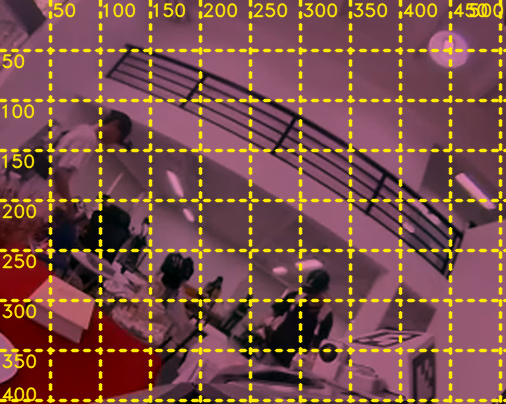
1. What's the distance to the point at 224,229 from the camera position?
17.8 feet.
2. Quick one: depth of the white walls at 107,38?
11.5 feet.
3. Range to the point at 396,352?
0.6 feet.
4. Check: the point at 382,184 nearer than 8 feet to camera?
No.
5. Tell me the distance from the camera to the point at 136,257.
16.0 feet.
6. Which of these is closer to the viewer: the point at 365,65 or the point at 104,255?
The point at 104,255.
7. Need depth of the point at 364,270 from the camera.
12.3 feet.
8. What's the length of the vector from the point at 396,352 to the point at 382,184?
13.0 feet.
